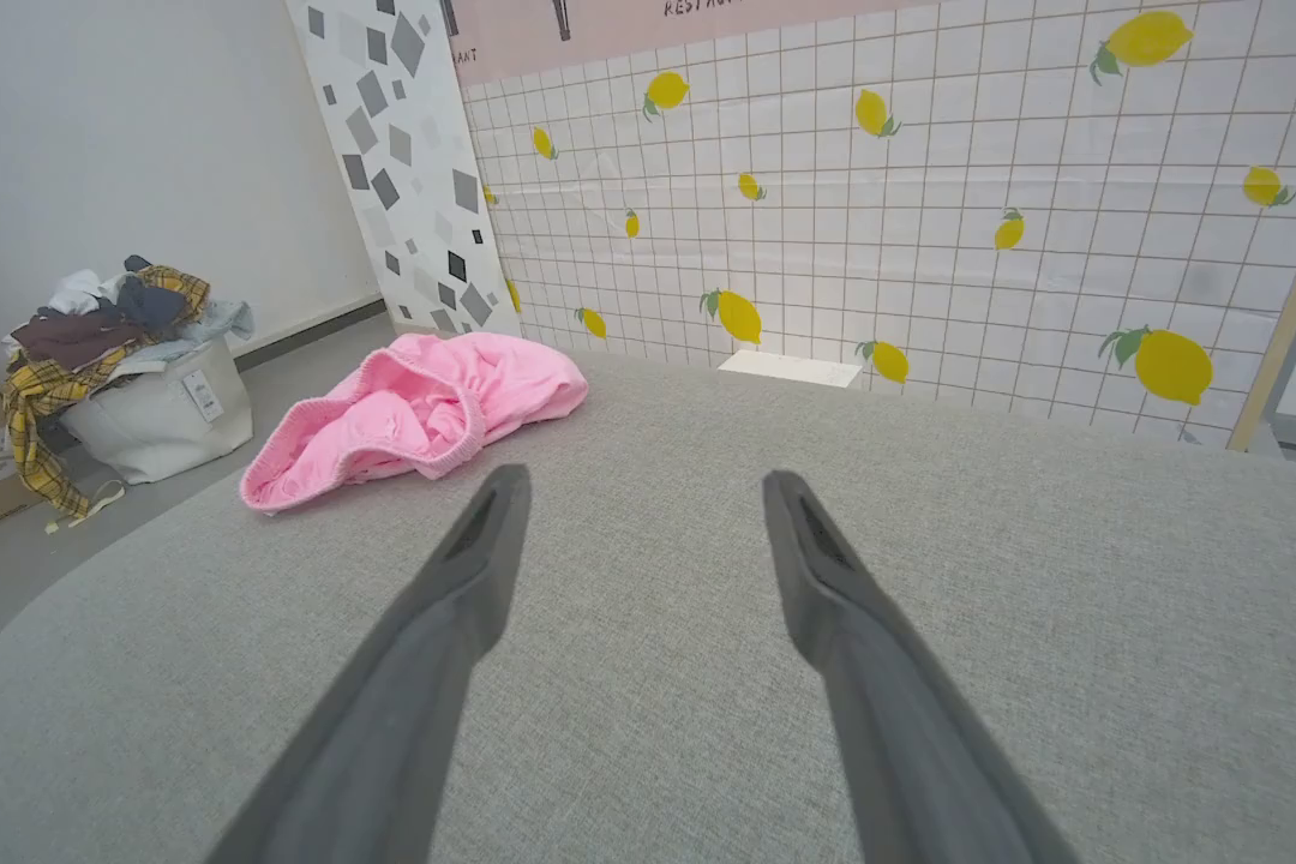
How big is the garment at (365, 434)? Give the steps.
Actual size ≈ 23.2 cm
Opposite edges: (242, 495), (545, 346)
Size in pixels = √((545 − 242)² + (495 − 346)²) = 338 px
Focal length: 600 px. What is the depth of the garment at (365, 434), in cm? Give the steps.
Distance = focal length × actual size ÷ size in pixels = 600 × 23.2 ÷ 338 = 41.2 cm
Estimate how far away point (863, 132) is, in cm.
77.0
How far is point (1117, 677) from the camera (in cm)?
20.9
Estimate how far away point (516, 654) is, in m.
0.263
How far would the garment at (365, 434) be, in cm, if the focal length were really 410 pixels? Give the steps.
Distance = focal length × actual size ÷ size in pixels = 410 × 23.2 ÷ 338 = 28.1 cm
